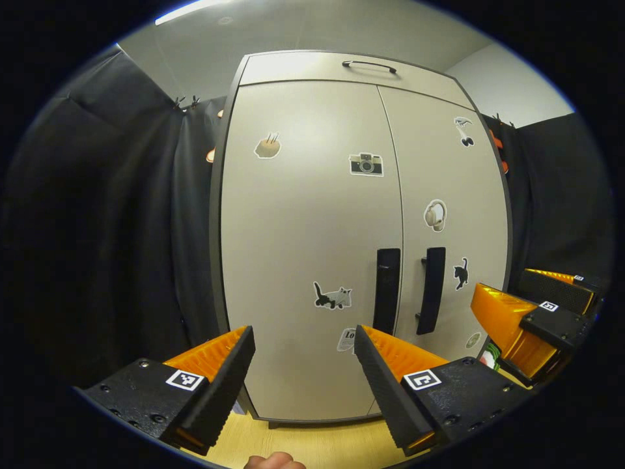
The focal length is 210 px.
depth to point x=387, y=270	0.23 metres
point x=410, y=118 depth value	0.27 metres
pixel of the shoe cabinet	x=312, y=260
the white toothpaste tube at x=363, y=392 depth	white toothpaste tube not visible
